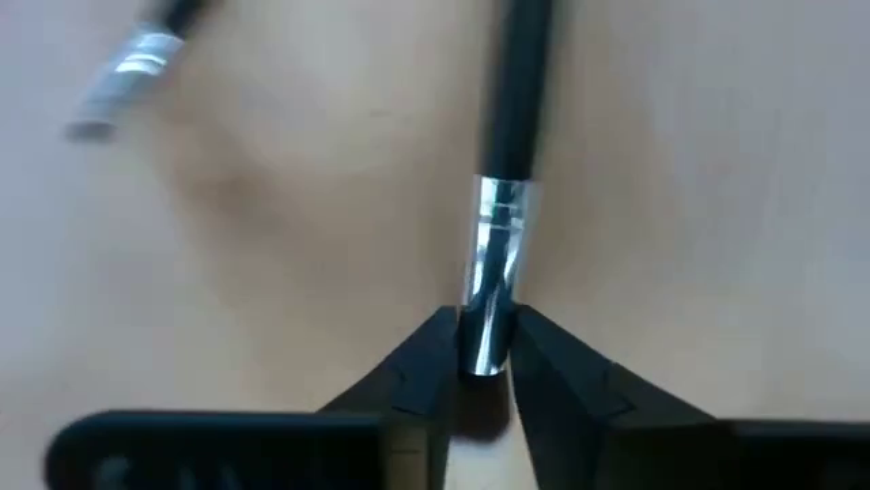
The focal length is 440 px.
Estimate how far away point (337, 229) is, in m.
0.12
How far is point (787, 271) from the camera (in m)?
0.12
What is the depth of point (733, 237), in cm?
11.4
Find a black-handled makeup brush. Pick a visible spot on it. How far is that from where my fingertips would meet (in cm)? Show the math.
Where the fingertips would meet: at (479, 326), depth ≈ 11.0 cm
Black-handled makeup brush: at (503, 183), depth ≈ 9.7 cm
Forward = object depth − fingertip depth = 9.7 − 11.0 = -1.3 cm
Right of the fingertips ≈ 0.4 cm
Down from the fingertips ≈ -3.4 cm
Straight-line distance = √(forward² + right² + down²) = √((-1.3)² + 0.4² + (-3.4)²) = 3.7 cm
